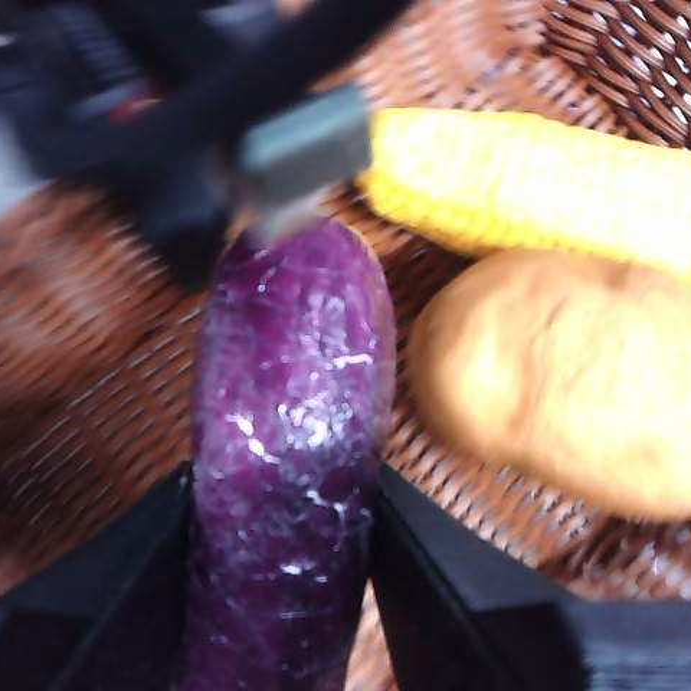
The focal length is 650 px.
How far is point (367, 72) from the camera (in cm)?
20.9
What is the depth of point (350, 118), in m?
0.110
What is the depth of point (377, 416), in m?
0.102
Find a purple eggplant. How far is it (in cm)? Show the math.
Position in the image: (292, 448)
Opposite edges: (193, 450), (377, 461)
Span in pixels = √((377 - 193)² + (461 - 450)²) = 184 px
Actual span ≈ 2.9 cm
Distance = focal length × actual span / span in pixels = 650 × 2.9 / 184 = 10.2 cm
